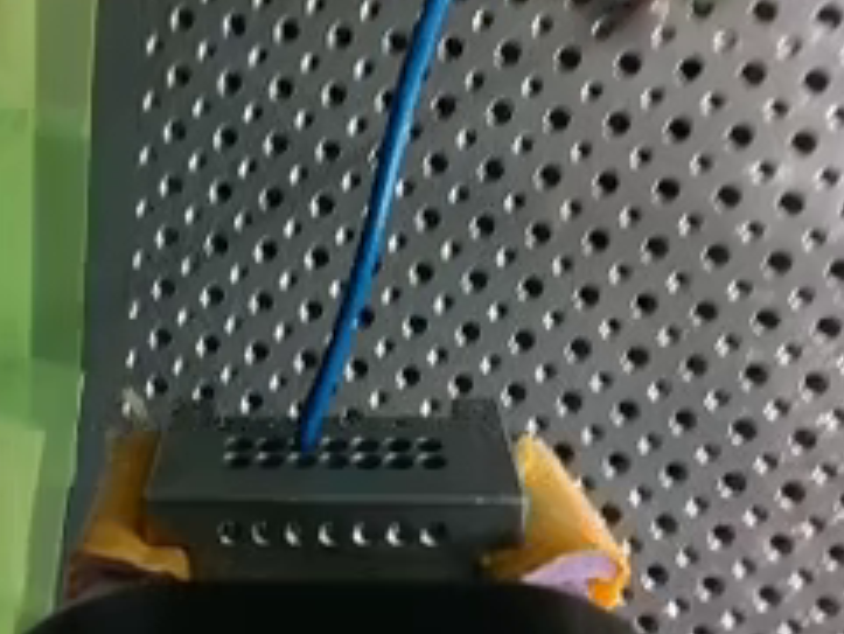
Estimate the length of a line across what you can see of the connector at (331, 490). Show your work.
True size ≈ 4.0 cm
Edges: (148, 490), (520, 490)
Size in pixels = 520 − 148 = 372 px
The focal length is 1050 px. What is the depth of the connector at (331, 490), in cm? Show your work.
Depth = focal length × true size ÷ size in pixels = 1050 × 4.0 ÷ 372 = 11.3 cm
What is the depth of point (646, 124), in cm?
36.3
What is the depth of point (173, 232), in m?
0.41
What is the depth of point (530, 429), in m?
0.40
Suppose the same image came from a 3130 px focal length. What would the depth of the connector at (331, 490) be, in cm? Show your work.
Depth = focal length × true size ÷ size in pixels = 3130 × 4.0 ÷ 372 = 33.7 cm
